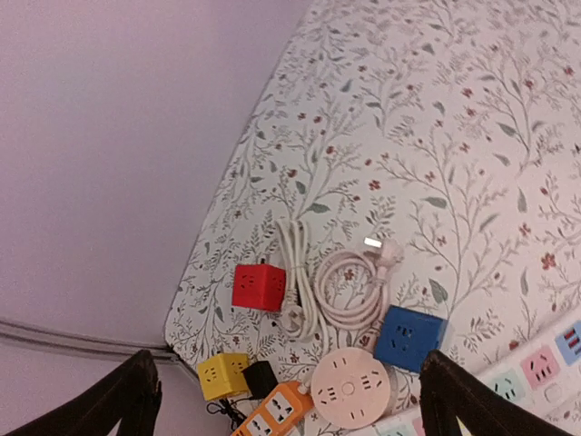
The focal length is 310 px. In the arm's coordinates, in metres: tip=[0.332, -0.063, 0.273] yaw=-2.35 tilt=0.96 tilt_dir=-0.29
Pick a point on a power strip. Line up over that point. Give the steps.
Power strip: pixel (537, 376)
Spot straight below the gripper: (416, 339)
Gap right in the picture ≈ 0.123 m
Gap up in the picture ≈ -0.055 m
Picture right, in the arm's axes = (cos(yaw), sin(yaw)) = (cos(-2.35), sin(-2.35)) = (-0.703, -0.711)
Picture up, in the arm's axes = (-sin(yaw), cos(yaw)) = (0.711, -0.703)
Move = gap right * picture right + gap up * picture up = 0.123 * (-0.703, -0.711) + (-0.055) * (0.711, -0.703) = (-0.126, -0.049) m
New position = tip + move = (0.332, -0.063) + (-0.126, -0.049) = (0.206, -0.112) m
Length of the move = sqrt((-0.126)^2 + (-0.049)^2) = 0.135 m
Lined up already (within 0.02 m)? 0.135 >= 0.02, so no
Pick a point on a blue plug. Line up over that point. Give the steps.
Blue plug: pixel (412, 333)
Spot straight below the gripper: (416, 339)
Gap right in the picture ≈ -0.003 m
Gap up in the picture ≈ 0.006 m
Picture right, in the arm's axes = (cos(yaw), sin(yaw)) = (cos(-2.35), sin(-2.35)) = (-0.703, -0.711)
Picture up, in the arm's axes = (-sin(yaw), cos(yaw)) = (0.711, -0.703)
Move = gap right * picture right + gap up * picture up = -0.003 * (-0.703, -0.711) + 0.006 * (0.711, -0.703) = (0.006, -0.002) m
New position = tip + move = (0.332, -0.063) + (0.006, -0.002) = (0.338, -0.065) m
Length of the move = sqrt(0.006^2 + (-0.002)^2) = 0.006 m
Lined up already (within 0.02 m)? 0.006 < 0.02, so yes
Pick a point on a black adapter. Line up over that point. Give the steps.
Black adapter: pixel (259, 374)
Spot straight below the gripper: (416, 339)
Gap right in the picture ≈ -0.222 m
Gap up in the picture ≈ -0.050 m
Picture right, in the arm's axes = (cos(yaw), sin(yaw)) = (cos(-2.35), sin(-2.35)) = (-0.703, -0.711)
Picture up, in the arm's axes = (-sin(yaw), cos(yaw)) = (0.711, -0.703)
Move = gap right * picture right + gap up * picture up = -0.222 * (-0.703, -0.711) + (-0.050) * (0.711, -0.703) = (0.121, 0.193) m
New position = tip + move = (0.332, -0.063) + (0.121, 0.193) = (0.453, 0.130) m
Length of the move = sqrt(0.121^2 + 0.193^2) = 0.228 m
Lined up already (within 0.02 m)? 0.228 >= 0.02, so no
